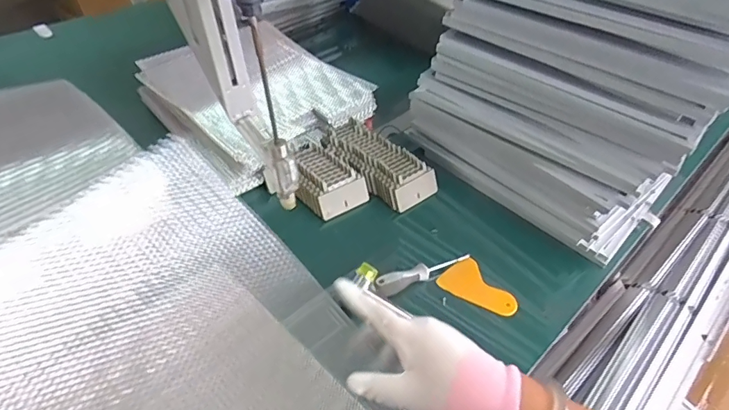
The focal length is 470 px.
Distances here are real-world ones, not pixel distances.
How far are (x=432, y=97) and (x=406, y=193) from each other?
5.93 inches

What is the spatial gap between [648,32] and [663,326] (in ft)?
1.791

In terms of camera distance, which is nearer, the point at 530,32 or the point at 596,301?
the point at 530,32

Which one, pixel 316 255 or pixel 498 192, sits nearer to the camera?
pixel 498 192

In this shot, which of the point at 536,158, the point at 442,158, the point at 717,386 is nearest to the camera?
the point at 536,158

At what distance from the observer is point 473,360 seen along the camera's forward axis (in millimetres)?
393

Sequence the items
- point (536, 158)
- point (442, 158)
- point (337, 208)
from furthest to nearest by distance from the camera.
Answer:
point (442, 158) > point (337, 208) > point (536, 158)

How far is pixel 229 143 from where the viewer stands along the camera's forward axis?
69.9cm

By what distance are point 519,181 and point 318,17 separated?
2.401 feet

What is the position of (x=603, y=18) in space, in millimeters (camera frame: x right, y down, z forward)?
(264, -206, 519)

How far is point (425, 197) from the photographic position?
0.747 metres

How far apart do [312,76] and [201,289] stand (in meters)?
0.502

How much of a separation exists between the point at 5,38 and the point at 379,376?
42.40 inches

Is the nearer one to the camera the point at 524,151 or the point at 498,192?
the point at 524,151

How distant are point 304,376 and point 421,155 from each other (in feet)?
1.443

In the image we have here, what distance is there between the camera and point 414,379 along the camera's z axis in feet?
1.290

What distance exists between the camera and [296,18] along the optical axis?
1120mm

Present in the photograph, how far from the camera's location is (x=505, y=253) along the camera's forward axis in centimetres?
77.6

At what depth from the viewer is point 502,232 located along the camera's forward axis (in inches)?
30.17

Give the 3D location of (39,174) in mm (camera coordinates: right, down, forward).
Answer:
(-405, -38, 587)

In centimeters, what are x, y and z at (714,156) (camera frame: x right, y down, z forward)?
(76.2, -10.7, 102.3)

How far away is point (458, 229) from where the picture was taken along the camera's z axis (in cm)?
83.4

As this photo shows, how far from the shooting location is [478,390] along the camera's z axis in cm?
38.6
